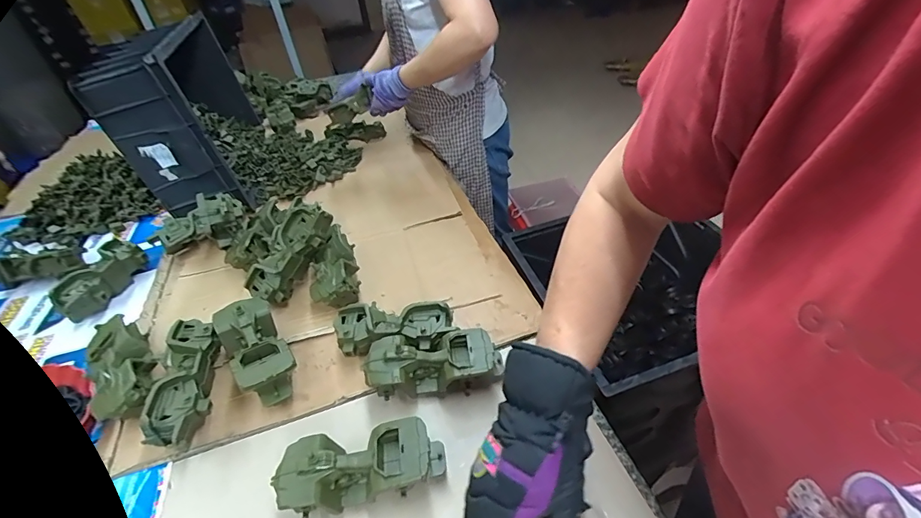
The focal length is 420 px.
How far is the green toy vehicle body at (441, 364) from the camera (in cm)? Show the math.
Edge pixels: (363, 371), (502, 358)
Actual span ~ 19.5 cm
Apparent span = sqrt((502 - 363)**2 + (371 - 358)**2) = 140 px
Distance from the camera = focal length * actual span / apparent span = 420 * 19.5 / 140 = 58.5 cm
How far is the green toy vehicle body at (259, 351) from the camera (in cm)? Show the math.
Edge pixels: (232, 302), (280, 402)
Actual span ~ 16.6 cm
Apparent span = sqrt((280 - 232)**2 + (402 - 302)**2) = 111 px
Distance from the camera = focal length * actual span / apparent span = 420 * 16.6 / 111 = 62.8 cm
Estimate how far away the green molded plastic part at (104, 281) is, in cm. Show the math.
Edge pixels: (61, 314), (134, 244)
Actual span ~ 19.6 cm
Apparent span = sqrt((134 - 61)**2 + (314 - 244)**2) = 101 px
Distance from the camera = focal length * actual span / apparent span = 420 * 19.6 / 101 = 81.5 cm
